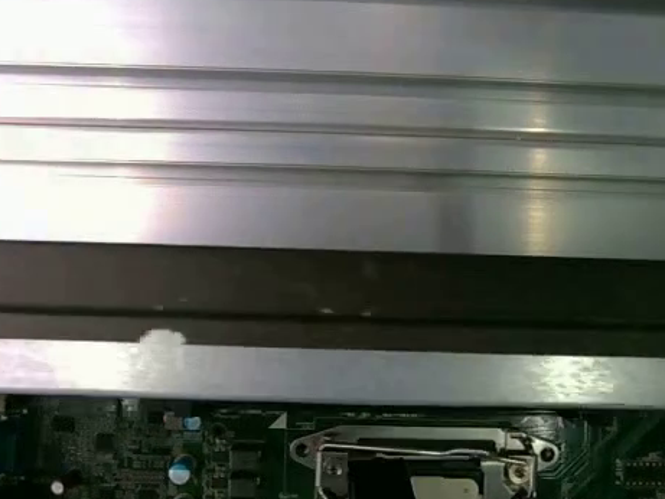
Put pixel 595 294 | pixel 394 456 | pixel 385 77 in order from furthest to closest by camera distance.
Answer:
pixel 385 77
pixel 394 456
pixel 595 294

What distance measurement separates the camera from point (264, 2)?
0.24 metres

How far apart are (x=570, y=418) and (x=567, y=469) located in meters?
0.02

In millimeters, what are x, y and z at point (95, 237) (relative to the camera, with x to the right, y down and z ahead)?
(-100, -5, 244)

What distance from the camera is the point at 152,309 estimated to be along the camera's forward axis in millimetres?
68

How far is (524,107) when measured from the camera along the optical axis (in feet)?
0.82

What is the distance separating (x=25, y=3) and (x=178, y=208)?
0.346ft

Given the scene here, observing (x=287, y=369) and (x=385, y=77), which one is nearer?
(x=287, y=369)

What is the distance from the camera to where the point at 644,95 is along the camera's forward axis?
9.78 inches

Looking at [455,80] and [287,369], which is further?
[455,80]

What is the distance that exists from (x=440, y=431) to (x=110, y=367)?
0.556ft

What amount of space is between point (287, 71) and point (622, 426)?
0.645ft

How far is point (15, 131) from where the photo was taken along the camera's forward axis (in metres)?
0.24

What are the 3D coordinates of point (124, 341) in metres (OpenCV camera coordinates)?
(-0.025, 0.011, 0.068)

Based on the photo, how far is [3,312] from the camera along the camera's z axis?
0.07 metres

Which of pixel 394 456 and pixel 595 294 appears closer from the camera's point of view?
pixel 595 294

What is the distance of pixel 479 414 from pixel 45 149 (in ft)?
0.68

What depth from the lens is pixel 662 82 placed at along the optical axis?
246mm

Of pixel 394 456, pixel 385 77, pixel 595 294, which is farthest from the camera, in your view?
pixel 385 77

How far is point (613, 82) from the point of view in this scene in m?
0.25

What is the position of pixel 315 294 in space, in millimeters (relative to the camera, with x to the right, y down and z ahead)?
(-2, 5, 67)

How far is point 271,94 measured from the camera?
9.70 inches
